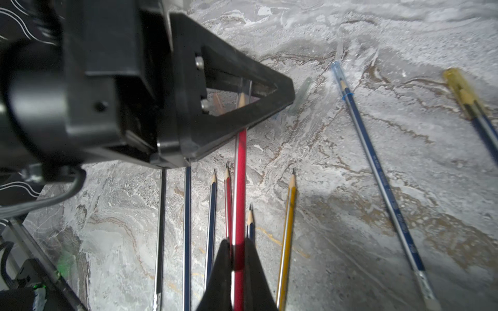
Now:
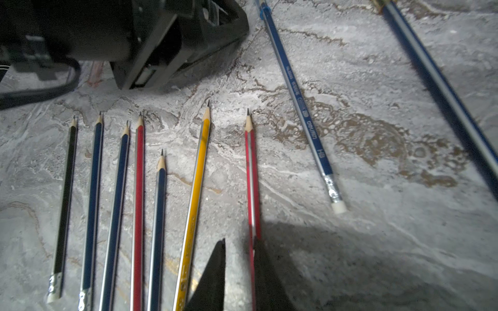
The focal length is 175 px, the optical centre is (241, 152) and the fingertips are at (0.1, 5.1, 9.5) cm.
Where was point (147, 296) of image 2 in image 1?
out of view
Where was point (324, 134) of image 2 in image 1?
[412, 227]
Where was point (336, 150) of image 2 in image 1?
[425, 245]
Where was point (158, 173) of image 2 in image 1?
[249, 226]
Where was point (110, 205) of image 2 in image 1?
[201, 243]
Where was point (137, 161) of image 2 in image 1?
[228, 210]
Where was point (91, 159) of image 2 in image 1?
[182, 196]
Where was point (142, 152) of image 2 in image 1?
[230, 202]
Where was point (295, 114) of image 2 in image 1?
[381, 200]
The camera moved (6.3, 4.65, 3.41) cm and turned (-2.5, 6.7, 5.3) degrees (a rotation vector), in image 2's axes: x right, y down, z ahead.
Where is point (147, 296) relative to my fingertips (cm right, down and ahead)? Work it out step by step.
Match in image 1: out of view, so can't triangulate
Estimated depth: about 12.4 cm
Right of the camera: about -6.6 cm
Down from the camera: about 9.6 cm
Offset = (right, down, depth) - fingertips = (-6.6, 9.6, 12.4) - (0.1, 5.1, 9.5) = (-6.7, 4.5, 2.9) cm
Between the fingers? no
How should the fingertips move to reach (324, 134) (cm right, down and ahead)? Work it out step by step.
Match in image 1: (412, 227)
Lens distortion: small, but non-square pixels can throw off triangulation
Estimated depth: about 11.5 cm
Right of the camera = (x - centre x) * depth / focal length = (324 - 241) * 11.5 / 175 = 5.5 cm
Down from the camera = (y - centre y) * depth / focal length = (134 - 152) * 11.5 / 175 = -1.2 cm
Offset = (right, down, depth) - fingertips = (5.5, -1.2, 11.5) - (0.1, 5.1, 9.5) = (5.4, -6.3, 2.0) cm
Between the fingers? no
